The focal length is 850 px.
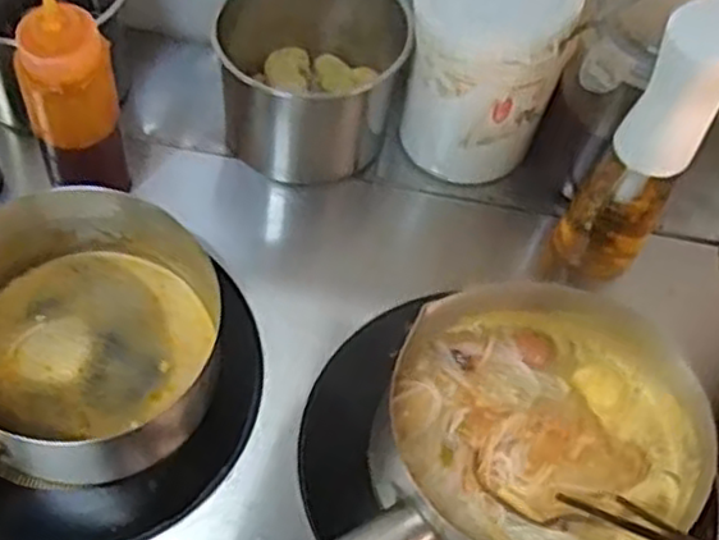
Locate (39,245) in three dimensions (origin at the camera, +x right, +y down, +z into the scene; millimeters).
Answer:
(-244, -20, 623)

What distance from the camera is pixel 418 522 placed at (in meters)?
0.518

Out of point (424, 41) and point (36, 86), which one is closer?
point (36, 86)

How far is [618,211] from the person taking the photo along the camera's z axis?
67.3 cm

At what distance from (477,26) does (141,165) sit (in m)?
0.285

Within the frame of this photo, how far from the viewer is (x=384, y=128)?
2.458ft

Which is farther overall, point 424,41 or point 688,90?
point 424,41

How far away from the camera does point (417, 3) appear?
653mm

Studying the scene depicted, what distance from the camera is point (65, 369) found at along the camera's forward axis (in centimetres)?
60.4

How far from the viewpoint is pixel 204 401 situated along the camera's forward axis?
577 millimetres

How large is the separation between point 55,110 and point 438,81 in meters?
0.279

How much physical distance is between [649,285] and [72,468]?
1.562ft

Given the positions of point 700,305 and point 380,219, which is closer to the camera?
point 700,305

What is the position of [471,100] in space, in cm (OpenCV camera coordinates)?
(7.7, -12.1, 66.8)

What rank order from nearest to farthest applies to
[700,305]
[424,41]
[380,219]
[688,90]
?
[688,90]
[424,41]
[700,305]
[380,219]

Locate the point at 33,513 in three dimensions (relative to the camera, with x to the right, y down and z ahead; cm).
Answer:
(-24.1, 17.9, 58.3)

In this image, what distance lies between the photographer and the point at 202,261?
22.47 inches

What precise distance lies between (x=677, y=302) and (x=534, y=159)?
0.163 metres

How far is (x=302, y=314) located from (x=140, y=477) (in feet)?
0.976

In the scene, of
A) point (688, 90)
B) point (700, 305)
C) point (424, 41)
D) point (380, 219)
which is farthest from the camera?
point (380, 219)

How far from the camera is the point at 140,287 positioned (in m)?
0.645

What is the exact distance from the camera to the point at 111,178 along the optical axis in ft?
2.319

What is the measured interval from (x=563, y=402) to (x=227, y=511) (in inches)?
14.17
